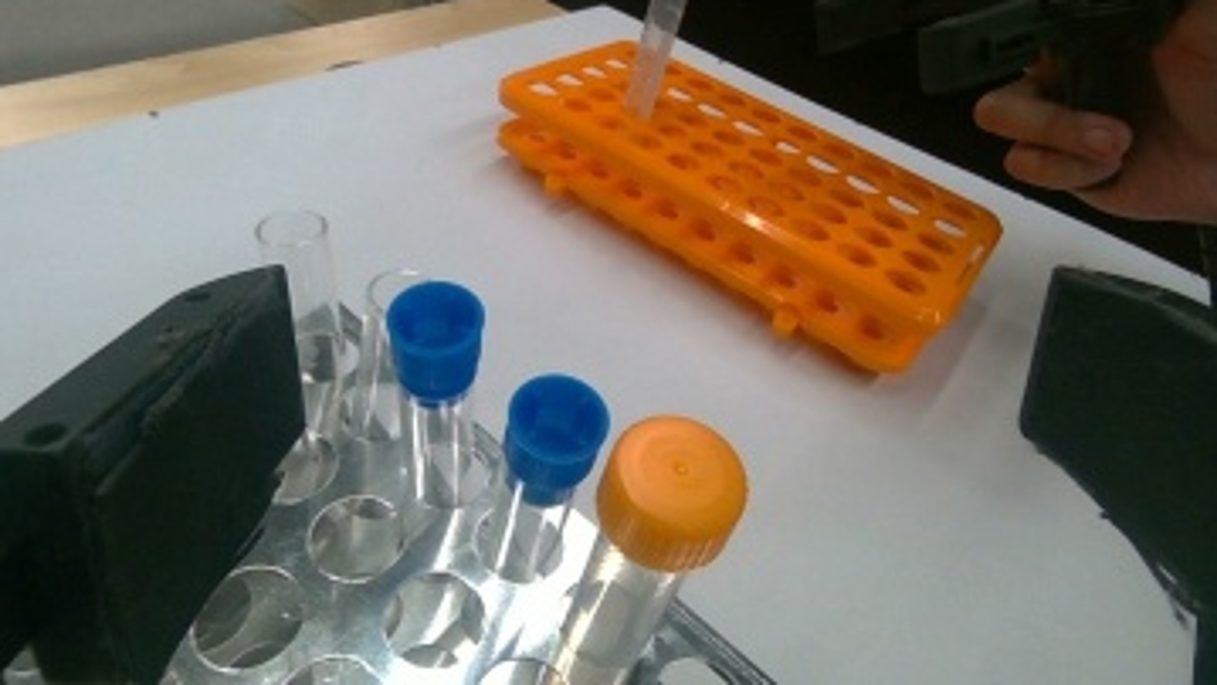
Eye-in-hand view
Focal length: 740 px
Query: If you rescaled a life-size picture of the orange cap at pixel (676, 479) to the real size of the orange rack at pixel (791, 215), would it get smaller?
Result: no
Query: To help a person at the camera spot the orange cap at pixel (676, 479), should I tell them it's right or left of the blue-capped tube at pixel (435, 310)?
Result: right
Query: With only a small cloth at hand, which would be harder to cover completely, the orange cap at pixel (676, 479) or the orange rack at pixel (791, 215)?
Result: the orange rack
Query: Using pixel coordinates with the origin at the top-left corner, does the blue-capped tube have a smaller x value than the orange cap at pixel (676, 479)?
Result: yes
